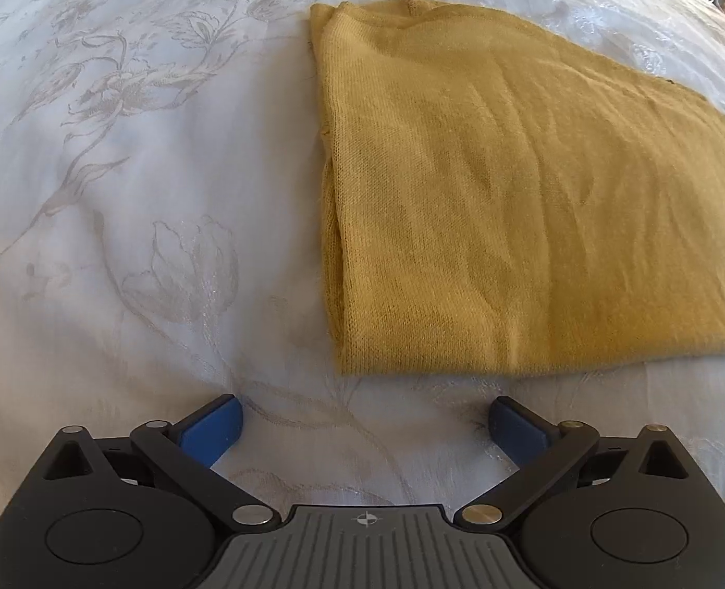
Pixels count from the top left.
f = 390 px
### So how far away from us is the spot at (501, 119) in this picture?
The depth is 16.2 centimetres.

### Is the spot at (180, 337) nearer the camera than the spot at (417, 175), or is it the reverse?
The spot at (180, 337).

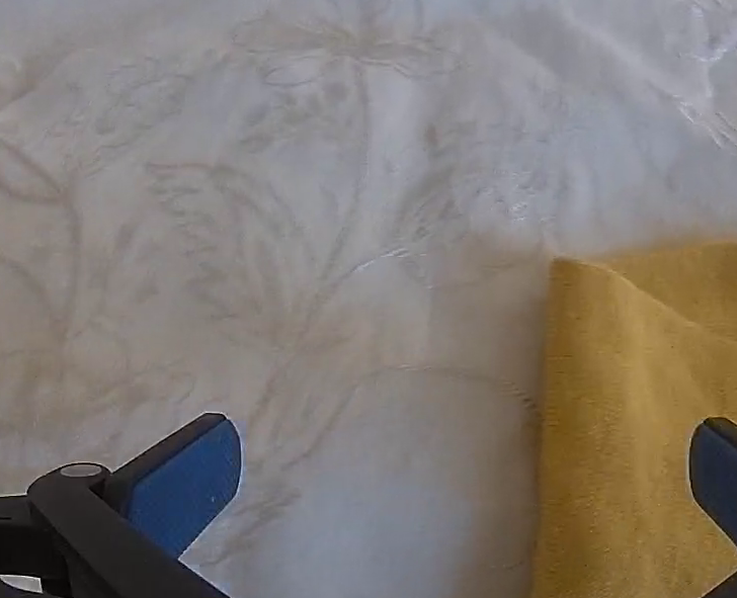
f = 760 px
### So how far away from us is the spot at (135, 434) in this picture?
The depth is 17.5 centimetres.

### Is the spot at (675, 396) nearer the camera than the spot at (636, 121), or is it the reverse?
The spot at (675, 396).

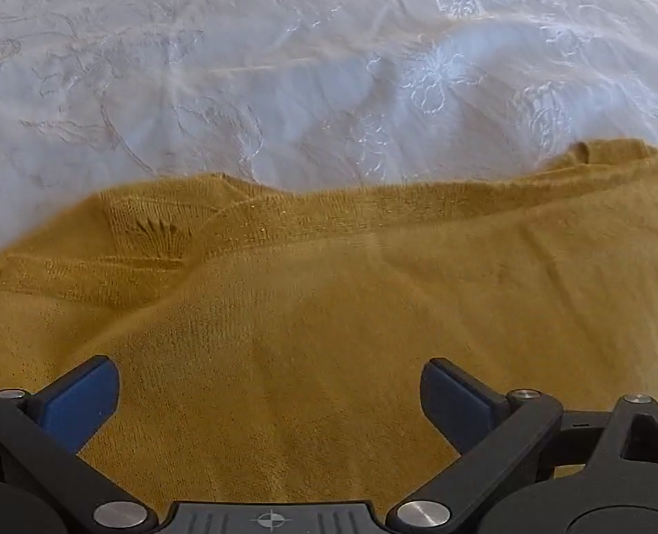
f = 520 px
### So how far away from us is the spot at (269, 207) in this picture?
The depth is 20.0 centimetres.

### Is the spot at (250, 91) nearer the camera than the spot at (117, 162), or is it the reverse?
The spot at (117, 162).

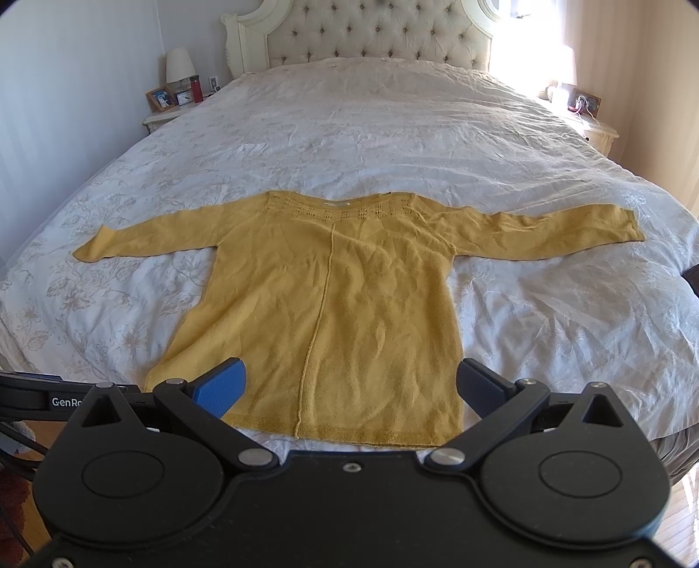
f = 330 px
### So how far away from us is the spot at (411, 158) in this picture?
The depth is 73.3 centimetres.

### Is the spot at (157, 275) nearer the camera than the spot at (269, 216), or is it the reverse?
The spot at (157, 275).

